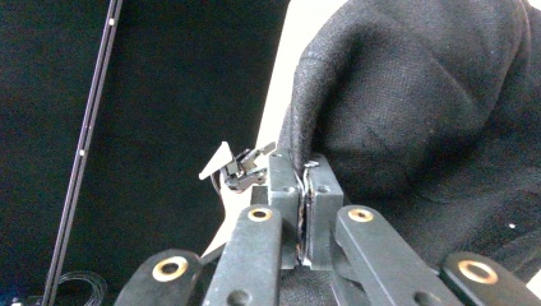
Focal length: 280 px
Looking through the camera, point (160, 142) is about 1.26 metres away.
Along the camera's viewing axis, point (221, 91) is 1.34 metres out.
The distance from the camera to point (38, 40) is 0.98 metres.
The distance from point (152, 228) to point (38, 40) is 0.88 metres.
The distance from the camera to point (27, 251) is 1.10 metres.
Seen from the camera, point (152, 228) lies at a depth of 1.33 metres.
Looking through the camera, point (123, 167) is about 1.21 metres away.
Point (143, 199) sits 1.28 metres from the camera.
